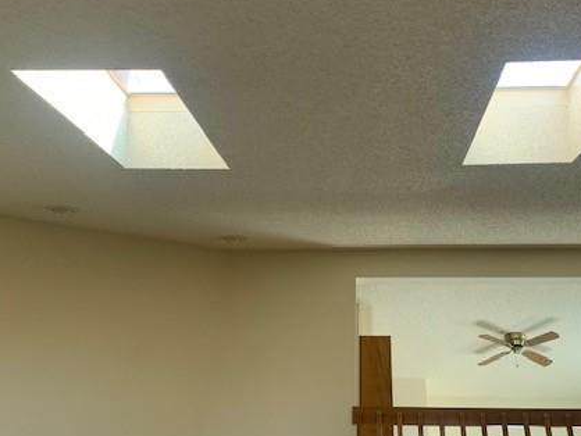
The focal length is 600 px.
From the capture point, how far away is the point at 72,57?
2.62 meters

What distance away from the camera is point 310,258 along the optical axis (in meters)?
4.95

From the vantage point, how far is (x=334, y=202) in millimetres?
3891

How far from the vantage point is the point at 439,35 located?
2.32 m

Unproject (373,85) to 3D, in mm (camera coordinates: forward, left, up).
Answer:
(2644, -368, 586)

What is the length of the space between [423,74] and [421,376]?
19.7 feet

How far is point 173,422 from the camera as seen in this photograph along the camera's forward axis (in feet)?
14.2

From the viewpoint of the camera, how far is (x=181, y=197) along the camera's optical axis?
3.94m

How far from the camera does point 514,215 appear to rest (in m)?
4.06

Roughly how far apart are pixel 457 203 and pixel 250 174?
4.54ft

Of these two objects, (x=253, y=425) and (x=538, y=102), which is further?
(x=253, y=425)

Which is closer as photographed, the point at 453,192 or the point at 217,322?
the point at 453,192

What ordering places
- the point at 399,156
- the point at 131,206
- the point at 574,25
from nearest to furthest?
the point at 574,25 → the point at 399,156 → the point at 131,206

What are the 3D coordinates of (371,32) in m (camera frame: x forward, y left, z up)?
(2.34, -0.32, 0.72)

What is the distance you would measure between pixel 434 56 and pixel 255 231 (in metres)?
2.34

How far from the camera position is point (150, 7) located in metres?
2.30

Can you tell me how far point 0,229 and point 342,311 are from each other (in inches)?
104

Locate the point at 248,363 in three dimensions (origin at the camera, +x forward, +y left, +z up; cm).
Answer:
(463, 33, -113)

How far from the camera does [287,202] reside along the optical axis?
3.92 meters

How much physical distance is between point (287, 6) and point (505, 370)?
6427 millimetres

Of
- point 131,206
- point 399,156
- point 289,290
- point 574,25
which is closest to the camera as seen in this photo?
point 574,25

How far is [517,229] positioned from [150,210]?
2649 mm
